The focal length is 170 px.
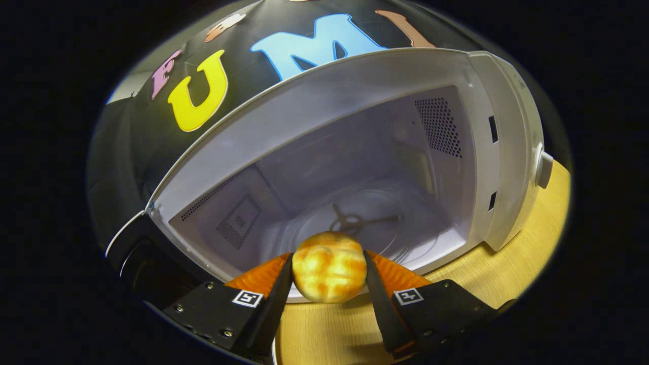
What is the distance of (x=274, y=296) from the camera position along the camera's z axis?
71 mm

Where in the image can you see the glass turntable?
(385, 215)

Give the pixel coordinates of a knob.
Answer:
[543,170]

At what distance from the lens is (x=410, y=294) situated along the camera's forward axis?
6.1 cm

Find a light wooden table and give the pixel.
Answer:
[506, 269]

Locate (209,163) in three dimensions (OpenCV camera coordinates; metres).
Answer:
(-0.074, -0.018, 0.083)

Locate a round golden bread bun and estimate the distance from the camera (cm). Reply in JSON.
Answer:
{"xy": [329, 266], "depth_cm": 10.7}

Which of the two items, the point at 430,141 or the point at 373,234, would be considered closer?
the point at 430,141

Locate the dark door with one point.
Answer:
[137,253]

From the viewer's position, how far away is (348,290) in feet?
0.317

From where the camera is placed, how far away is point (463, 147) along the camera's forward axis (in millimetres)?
95

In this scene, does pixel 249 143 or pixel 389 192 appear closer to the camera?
pixel 249 143

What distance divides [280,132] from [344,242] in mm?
104

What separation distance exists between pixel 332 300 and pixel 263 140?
128mm

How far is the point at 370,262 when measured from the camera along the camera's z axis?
11.6cm

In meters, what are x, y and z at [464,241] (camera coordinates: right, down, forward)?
(0.149, 0.067, 0.129)

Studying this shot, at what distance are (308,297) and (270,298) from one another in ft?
0.138

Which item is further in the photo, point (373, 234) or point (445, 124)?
point (373, 234)

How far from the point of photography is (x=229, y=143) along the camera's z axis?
0.078 metres

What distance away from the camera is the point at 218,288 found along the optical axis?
0.061 meters

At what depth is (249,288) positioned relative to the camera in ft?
0.246

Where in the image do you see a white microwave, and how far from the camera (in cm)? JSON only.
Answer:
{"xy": [324, 101], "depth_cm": 7.1}
